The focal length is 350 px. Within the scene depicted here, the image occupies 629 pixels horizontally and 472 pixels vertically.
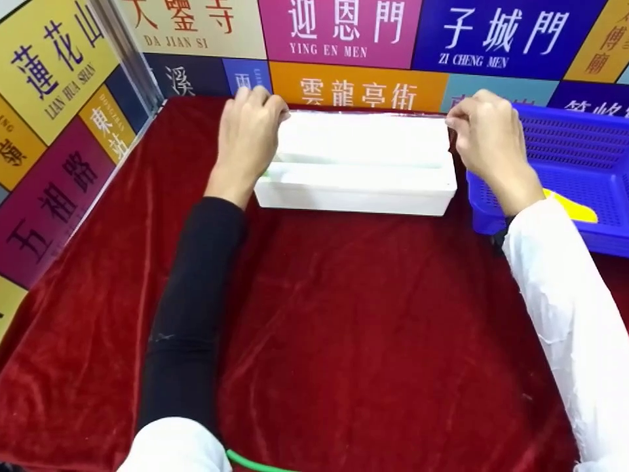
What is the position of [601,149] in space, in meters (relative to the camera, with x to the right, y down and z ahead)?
(0.537, -0.162, 0.609)

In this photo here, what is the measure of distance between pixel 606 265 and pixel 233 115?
0.623 metres

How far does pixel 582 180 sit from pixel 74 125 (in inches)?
37.88

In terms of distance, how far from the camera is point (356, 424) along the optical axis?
433mm

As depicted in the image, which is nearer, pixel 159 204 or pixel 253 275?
pixel 253 275

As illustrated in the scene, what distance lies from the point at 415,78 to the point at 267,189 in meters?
0.417

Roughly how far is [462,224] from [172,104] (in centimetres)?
68.4

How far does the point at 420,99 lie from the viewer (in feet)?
2.484

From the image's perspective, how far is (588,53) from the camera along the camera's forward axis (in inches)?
24.55

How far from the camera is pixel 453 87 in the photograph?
0.725m

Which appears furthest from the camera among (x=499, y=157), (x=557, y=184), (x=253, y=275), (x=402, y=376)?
(x=557, y=184)

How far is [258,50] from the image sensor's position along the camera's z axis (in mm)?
739

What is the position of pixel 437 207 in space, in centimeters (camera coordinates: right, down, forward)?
(21.1, -4.9, 57.9)

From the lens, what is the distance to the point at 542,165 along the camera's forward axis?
25.66 inches

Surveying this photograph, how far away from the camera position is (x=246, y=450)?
427mm

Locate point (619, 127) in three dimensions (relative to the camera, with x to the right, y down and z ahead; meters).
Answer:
(0.547, -0.195, 0.583)

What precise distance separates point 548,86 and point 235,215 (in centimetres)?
69.7

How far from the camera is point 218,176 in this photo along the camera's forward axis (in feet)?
1.444

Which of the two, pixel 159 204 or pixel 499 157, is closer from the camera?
pixel 499 157

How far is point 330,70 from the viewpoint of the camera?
29.57 inches

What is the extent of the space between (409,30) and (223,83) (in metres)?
0.422

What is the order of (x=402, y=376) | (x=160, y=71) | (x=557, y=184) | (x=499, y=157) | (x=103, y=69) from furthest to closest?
(x=160, y=71), (x=103, y=69), (x=557, y=184), (x=402, y=376), (x=499, y=157)

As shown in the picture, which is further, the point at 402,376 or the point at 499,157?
the point at 402,376
